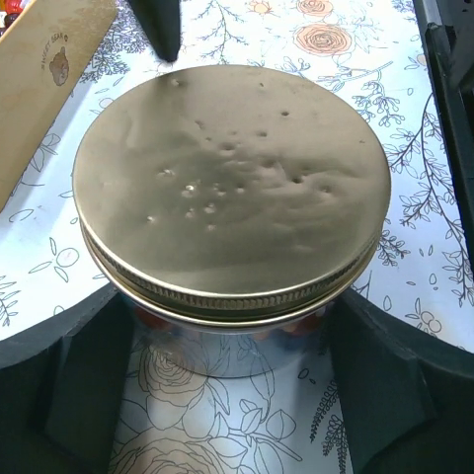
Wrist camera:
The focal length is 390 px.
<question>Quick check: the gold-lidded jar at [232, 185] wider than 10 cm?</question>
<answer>no</answer>
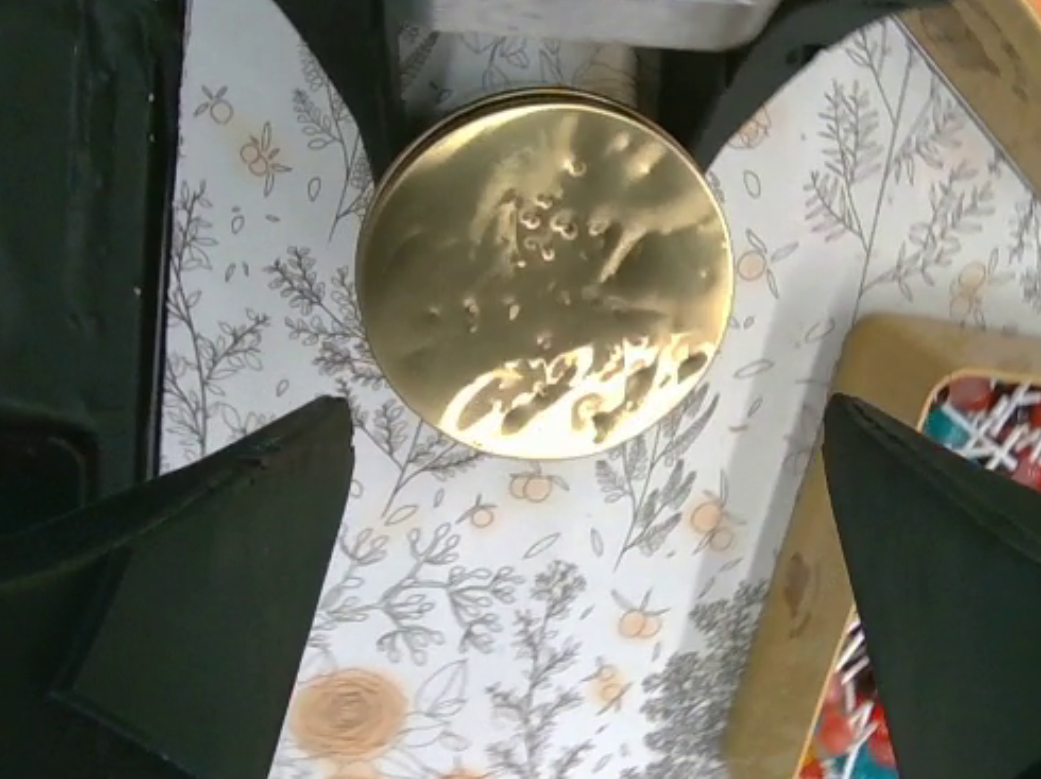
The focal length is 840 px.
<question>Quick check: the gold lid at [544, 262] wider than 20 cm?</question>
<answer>no</answer>
